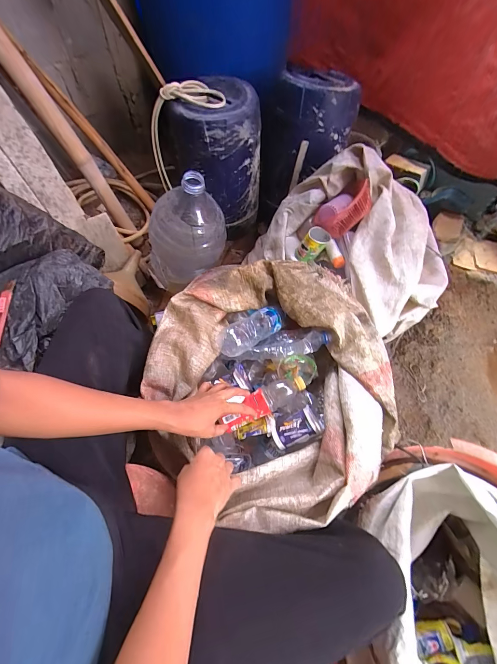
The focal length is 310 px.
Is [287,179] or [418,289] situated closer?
[418,289]

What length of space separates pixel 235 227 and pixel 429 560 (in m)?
1.224

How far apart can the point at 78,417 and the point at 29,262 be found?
0.573 meters

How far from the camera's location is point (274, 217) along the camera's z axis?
1.116 metres

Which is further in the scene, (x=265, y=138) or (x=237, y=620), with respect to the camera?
(x=265, y=138)

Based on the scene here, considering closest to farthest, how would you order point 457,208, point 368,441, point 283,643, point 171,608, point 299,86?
point 171,608
point 283,643
point 368,441
point 299,86
point 457,208

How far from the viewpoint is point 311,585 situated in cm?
40.2

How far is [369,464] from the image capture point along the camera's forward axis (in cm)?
54.5

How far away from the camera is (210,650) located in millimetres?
363

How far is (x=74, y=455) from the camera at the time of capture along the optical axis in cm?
43.5

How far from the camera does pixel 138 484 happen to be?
560mm

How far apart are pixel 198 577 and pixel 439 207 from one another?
5.423 ft

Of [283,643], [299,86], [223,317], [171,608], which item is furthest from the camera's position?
[299,86]

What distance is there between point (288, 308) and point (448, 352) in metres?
0.720

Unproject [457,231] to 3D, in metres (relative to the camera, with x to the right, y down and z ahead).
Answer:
(0.898, -0.431, 1.314)

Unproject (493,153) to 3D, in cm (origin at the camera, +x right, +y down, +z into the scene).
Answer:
(98.6, -71.6, 122.7)

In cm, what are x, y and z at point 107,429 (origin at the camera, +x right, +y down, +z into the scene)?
(-20.2, 14.0, 43.9)

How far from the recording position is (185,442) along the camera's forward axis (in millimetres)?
515

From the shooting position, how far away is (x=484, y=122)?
46.15 inches

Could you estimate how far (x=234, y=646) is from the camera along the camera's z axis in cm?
36.6

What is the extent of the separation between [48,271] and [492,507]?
3.305 feet

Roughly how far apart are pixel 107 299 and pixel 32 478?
43.5 cm
